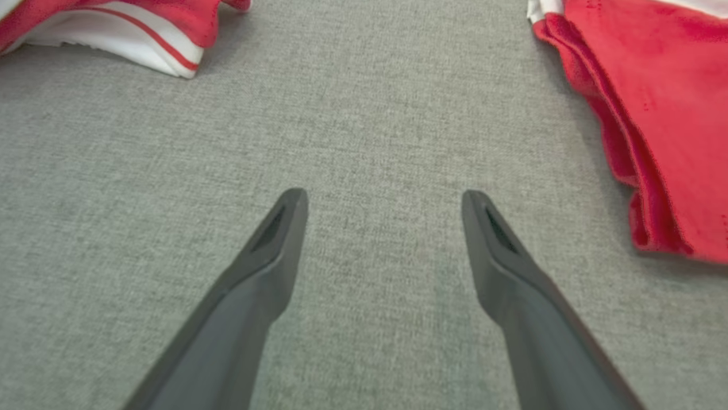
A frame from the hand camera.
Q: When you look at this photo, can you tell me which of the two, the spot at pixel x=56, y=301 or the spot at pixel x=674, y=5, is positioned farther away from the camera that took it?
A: The more distant is the spot at pixel x=674, y=5.
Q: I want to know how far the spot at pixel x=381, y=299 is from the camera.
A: Roughly 11.8 centimetres from the viewpoint.
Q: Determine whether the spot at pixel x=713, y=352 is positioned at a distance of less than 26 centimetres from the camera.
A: yes
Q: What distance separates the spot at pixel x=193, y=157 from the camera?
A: Its depth is about 14.3 centimetres.
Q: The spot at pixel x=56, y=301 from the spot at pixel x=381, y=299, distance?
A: Close to 9.8 centimetres.
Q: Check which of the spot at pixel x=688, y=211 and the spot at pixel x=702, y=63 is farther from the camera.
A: The spot at pixel x=702, y=63 sits farther back.
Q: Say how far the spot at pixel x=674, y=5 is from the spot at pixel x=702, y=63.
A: Approximately 3.5 centimetres.
